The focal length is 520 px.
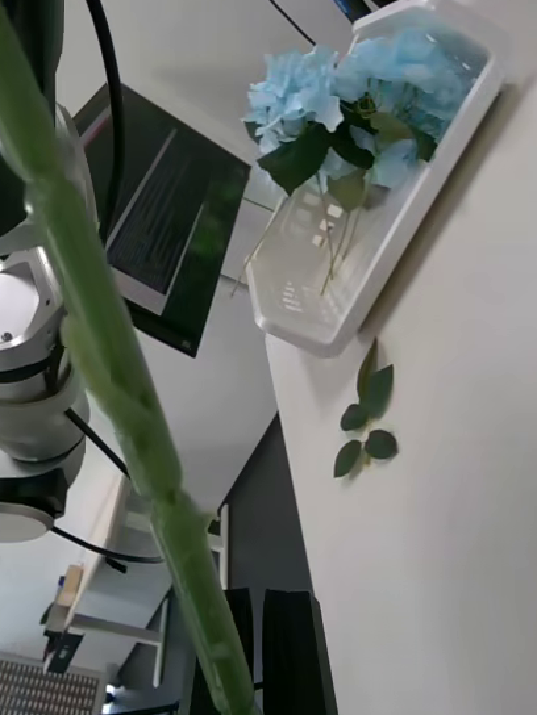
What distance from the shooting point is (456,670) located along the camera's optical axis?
12.83 inches

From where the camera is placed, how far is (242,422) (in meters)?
2.90

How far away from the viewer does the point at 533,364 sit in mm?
356

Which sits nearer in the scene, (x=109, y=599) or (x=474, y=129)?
(x=474, y=129)

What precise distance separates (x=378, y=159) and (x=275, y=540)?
2069mm

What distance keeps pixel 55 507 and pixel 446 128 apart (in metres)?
0.51

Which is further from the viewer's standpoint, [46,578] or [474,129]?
[46,578]

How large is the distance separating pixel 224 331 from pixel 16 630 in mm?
2745

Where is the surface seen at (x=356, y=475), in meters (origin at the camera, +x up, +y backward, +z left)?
(-0.117, -0.520, -0.087)

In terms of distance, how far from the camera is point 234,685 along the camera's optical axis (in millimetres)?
83

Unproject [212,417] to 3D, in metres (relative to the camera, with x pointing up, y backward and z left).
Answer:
(-0.331, -2.863, 0.311)

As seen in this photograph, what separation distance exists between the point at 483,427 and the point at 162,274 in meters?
1.26

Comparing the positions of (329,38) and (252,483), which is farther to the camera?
(252,483)

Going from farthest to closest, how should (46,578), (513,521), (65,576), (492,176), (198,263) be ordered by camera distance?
(46,578) → (65,576) → (198,263) → (492,176) → (513,521)

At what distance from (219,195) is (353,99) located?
4.664ft

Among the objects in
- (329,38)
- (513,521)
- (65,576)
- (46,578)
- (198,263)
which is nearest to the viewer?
(513,521)

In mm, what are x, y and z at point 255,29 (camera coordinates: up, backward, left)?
(1276, -1974, 48)

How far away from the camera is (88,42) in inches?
74.92

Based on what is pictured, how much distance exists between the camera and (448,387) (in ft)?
1.42

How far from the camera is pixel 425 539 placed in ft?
1.29

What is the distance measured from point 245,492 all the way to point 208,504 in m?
0.34

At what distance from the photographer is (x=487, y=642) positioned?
313mm

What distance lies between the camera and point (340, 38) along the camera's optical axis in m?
2.01
